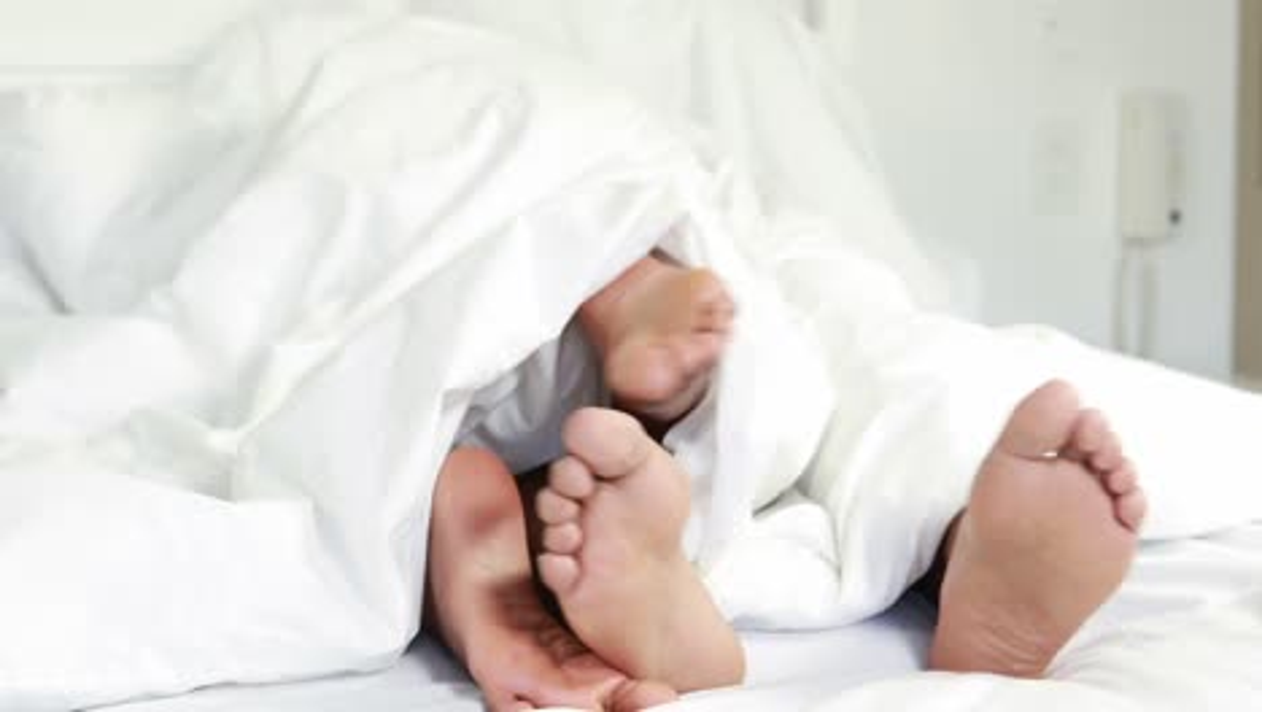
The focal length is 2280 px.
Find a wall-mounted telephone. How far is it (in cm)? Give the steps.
Position in the image: (1144, 209)
Opposite edges: (1133, 354), (1152, 93)
Size in the image = sqrt((1152 - 1133)**2 + (354 - 93)**2) = 262 px
Real size ~ 32.0 cm
Distance = focal length * real size / size in the image = 2280 * 32.0 / 262 = 278.5 cm
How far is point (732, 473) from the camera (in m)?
1.50
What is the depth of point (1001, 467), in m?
1.39
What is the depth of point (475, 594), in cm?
141.5
